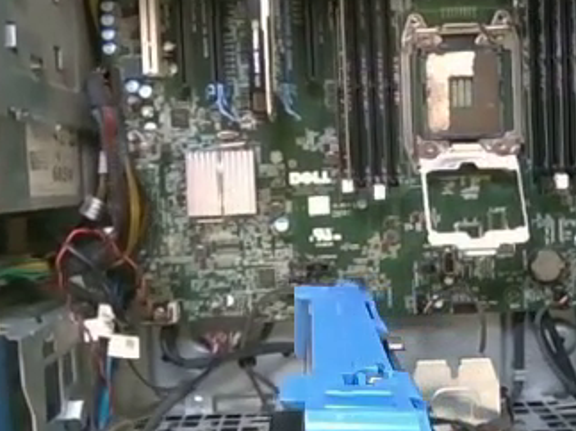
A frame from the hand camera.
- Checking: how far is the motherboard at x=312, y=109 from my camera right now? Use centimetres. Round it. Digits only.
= 45
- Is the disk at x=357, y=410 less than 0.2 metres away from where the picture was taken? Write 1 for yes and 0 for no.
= 1
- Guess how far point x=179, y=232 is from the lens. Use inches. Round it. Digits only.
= 18
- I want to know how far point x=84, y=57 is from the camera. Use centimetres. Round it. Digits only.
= 44
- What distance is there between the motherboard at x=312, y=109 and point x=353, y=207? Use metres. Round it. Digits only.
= 0.07
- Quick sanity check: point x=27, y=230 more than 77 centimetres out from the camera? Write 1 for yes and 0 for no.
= 0
